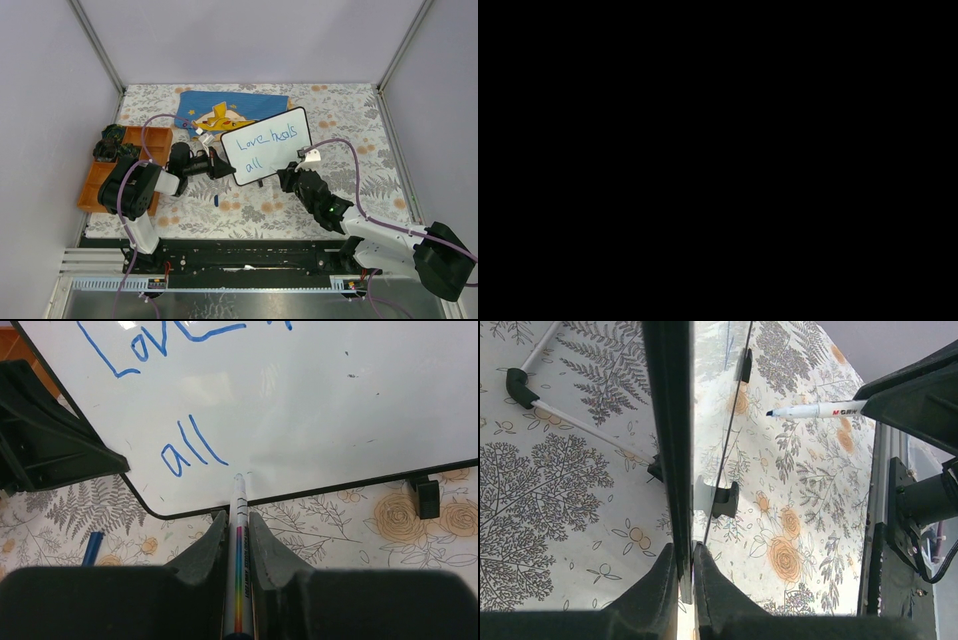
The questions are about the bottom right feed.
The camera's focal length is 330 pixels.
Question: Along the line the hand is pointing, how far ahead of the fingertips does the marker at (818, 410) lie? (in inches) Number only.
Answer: 3.9

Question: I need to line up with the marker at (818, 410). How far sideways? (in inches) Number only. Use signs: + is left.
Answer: -3.2

